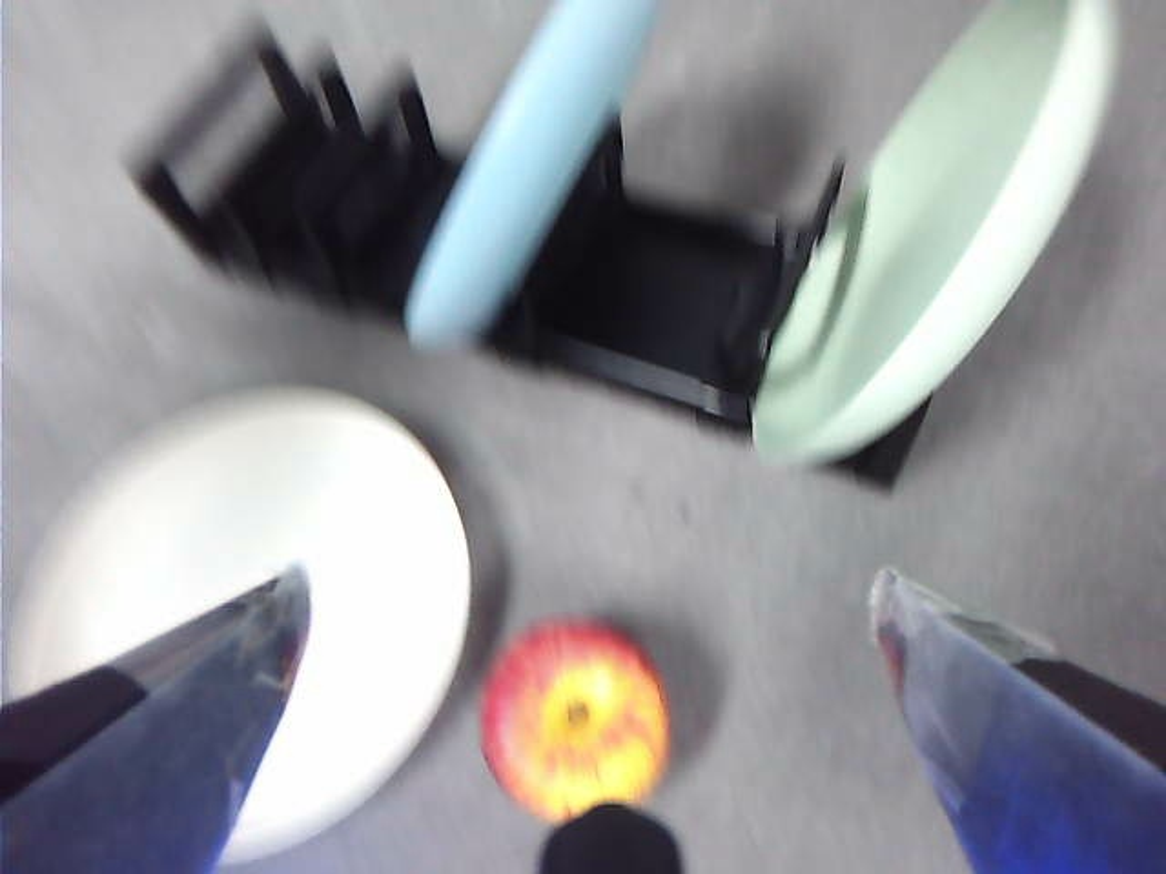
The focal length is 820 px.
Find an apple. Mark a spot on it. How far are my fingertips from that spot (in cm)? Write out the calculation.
Where the fingertips would meet: pixel (596, 592), depth ≈ 13.4 cm
Apple: pixel (572, 701), depth ≈ 29.1 cm
Forward = object depth - fingertip depth = 29.1 - 13.4 = 15.7 cm
Right of the fingertips ≈ -0.9 cm
Down from the fingertips ≈ 6.9 cm
Straight-line distance = √(forward² + right² + down²) = √(15.7² + (-0.9)² + 6.9²) = 17.2 cm
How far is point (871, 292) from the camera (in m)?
0.36
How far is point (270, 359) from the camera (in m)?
0.45
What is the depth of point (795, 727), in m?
0.33
